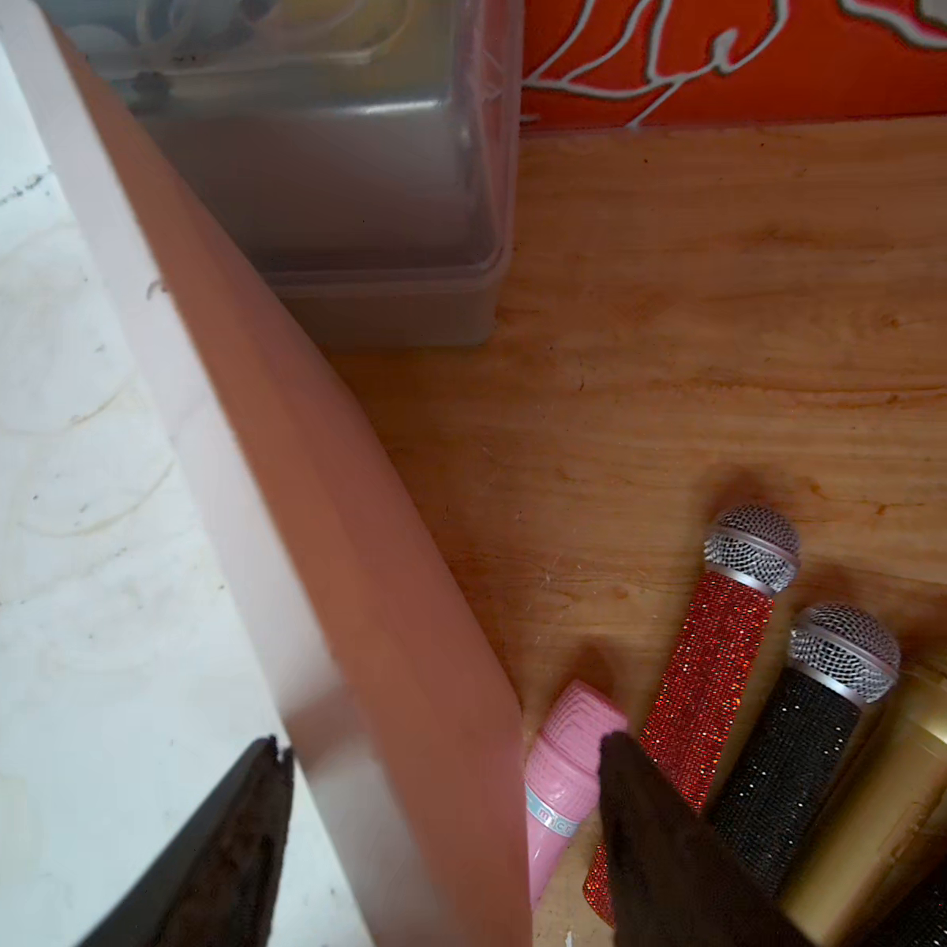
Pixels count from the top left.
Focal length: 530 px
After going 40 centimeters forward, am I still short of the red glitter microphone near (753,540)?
nope
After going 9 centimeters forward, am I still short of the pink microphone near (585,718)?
yep
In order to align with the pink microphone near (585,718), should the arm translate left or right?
right
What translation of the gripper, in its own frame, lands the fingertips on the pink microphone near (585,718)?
8.1 centimeters right, 17.1 centimeters down, 15.1 centimeters forward
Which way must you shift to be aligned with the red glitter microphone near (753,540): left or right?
right
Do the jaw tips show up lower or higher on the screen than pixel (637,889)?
higher
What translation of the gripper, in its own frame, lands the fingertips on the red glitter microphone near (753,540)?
17.8 centimeters right, 8.6 centimeters down, 19.5 centimeters forward
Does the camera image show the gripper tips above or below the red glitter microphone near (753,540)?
below
